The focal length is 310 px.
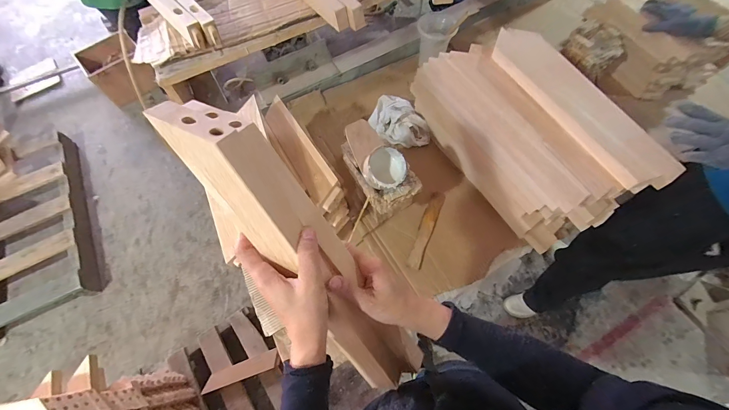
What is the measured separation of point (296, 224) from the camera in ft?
1.067

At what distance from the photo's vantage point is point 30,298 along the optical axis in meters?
1.263

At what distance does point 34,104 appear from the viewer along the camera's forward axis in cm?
176.4

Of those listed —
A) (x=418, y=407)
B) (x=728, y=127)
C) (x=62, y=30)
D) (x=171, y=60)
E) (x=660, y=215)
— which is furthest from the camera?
(x=62, y=30)

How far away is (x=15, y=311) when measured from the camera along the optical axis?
125.2 centimetres

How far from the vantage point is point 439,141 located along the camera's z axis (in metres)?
0.853

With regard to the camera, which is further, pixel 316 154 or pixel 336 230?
pixel 336 230

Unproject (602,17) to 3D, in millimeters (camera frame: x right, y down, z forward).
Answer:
(698, -550, 919)

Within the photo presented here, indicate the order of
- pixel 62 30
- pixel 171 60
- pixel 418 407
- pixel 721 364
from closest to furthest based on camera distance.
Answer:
pixel 418 407
pixel 171 60
pixel 721 364
pixel 62 30

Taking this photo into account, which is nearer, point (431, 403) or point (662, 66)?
point (431, 403)

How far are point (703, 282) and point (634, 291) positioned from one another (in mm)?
284

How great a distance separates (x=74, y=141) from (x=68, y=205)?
47.0cm

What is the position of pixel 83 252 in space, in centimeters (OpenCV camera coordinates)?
(-125.0, 21.2, 139.2)

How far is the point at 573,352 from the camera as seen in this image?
127.6 cm

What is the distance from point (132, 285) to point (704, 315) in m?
2.475

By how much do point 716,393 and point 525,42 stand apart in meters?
1.485

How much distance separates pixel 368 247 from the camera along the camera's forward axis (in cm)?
74.6

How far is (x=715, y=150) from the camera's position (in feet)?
1.681

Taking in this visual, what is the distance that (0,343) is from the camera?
128.3cm

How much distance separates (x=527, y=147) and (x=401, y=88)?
499 mm

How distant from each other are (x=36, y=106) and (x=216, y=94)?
1.610 metres

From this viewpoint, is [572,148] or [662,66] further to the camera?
[662,66]

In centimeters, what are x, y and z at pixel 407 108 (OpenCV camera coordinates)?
(12.0, -26.9, 87.7)
